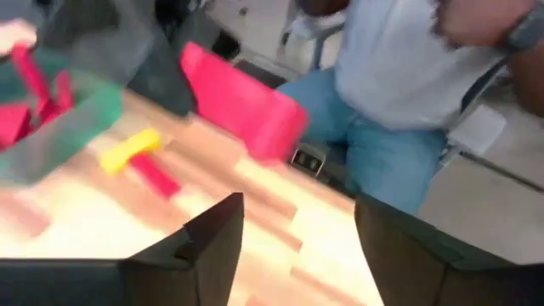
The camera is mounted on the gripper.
[request] Determine whether point [287, 39] is positioned at a distance of less than 400 cm from the camera. Return JSON.
[reply] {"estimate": true}
[request] which of point [125, 236] and point [181, 185] does the camera see from farther away
Return JSON.
[reply] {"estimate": "point [181, 185]"}
[request] At what distance from the camera does point [127, 212] appear (cm)? Return JSON.
[reply] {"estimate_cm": 32.8}
[request] Distance of point [307, 229] from the lens (cm)? Return JSON.
[reply] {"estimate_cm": 36.6}
[request] Is point [523, 239] out past 400 cm from the camera? Return JSON.
[reply] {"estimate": false}
[request] Where along the depth axis is point [338, 72], counting from the camera (cm)? Return JSON.
[reply] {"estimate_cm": 83.6}
